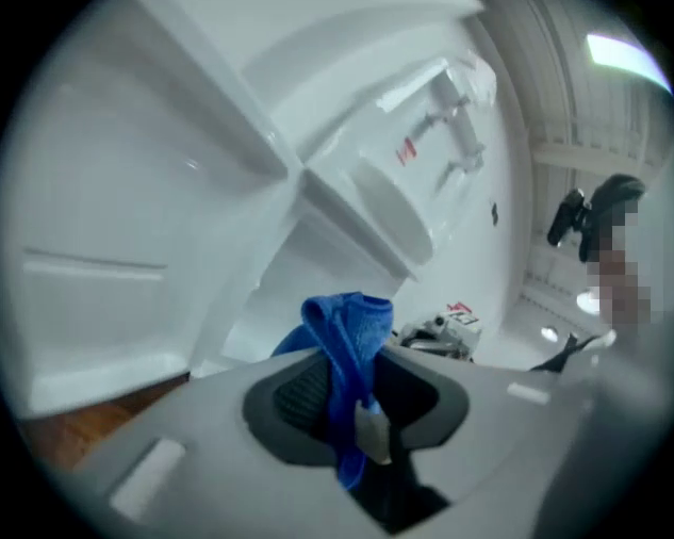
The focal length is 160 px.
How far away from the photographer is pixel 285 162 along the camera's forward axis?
0.14 m

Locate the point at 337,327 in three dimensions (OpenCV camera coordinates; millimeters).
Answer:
(0, 36, 95)

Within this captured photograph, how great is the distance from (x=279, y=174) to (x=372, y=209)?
0.12 meters

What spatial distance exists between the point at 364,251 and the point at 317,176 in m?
0.16

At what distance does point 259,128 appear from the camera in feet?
0.31

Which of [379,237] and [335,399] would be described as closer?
[335,399]

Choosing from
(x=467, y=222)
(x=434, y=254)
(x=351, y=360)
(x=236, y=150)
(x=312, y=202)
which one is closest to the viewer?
(x=351, y=360)

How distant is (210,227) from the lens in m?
0.14

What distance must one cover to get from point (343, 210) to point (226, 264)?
0.16m

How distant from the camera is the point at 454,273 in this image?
854 mm

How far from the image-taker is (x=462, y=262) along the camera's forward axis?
860 millimetres

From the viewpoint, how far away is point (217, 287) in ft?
0.57

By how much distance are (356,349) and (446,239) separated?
1.042 feet

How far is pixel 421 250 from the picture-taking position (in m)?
0.25

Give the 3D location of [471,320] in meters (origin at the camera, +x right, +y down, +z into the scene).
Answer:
(0.255, 0.098, 0.244)

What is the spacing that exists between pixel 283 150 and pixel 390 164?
0.17m

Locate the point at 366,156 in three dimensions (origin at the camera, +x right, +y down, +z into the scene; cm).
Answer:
(3.5, -13.7, 16.8)

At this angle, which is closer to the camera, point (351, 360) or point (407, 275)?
point (351, 360)

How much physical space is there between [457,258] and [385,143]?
2.944ft

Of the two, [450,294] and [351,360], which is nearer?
[351,360]

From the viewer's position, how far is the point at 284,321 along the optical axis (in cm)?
40.5

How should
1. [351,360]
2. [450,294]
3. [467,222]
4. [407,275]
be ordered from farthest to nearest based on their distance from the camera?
[450,294] > [467,222] > [407,275] > [351,360]

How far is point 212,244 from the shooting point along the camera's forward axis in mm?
149
